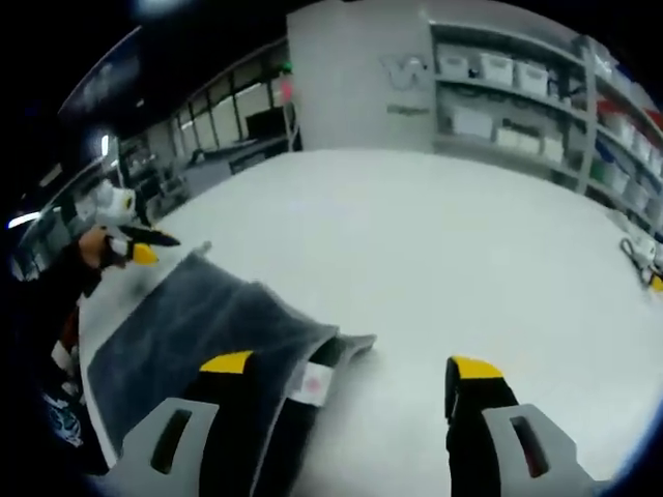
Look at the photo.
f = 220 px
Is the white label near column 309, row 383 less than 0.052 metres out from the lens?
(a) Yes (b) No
b
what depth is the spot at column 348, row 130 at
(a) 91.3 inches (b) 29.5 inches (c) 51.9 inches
a
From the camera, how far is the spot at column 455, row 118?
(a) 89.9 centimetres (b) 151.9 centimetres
b
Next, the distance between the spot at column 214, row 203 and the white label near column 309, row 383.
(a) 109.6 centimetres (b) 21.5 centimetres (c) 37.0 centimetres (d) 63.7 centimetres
d
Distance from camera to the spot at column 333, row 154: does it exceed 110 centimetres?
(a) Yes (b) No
b
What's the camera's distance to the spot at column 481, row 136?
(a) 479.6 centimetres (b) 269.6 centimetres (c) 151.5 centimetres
c
